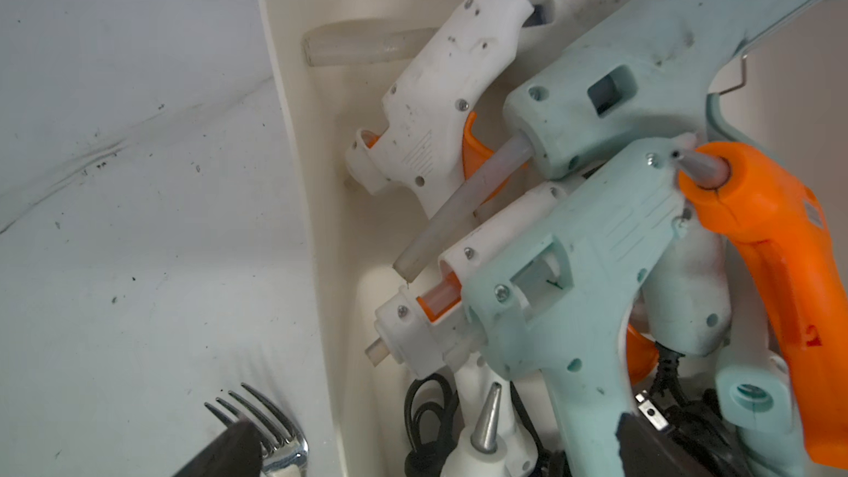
To point straight at the slim metal fork @ (x=283, y=449), the robot's hand shifts in its camera picture down.
Measured against the claw, the slim metal fork @ (x=283, y=449) lies left.
The approach-axis offset between the TCP and the slim metal fork @ (x=283, y=449) is 6 cm.
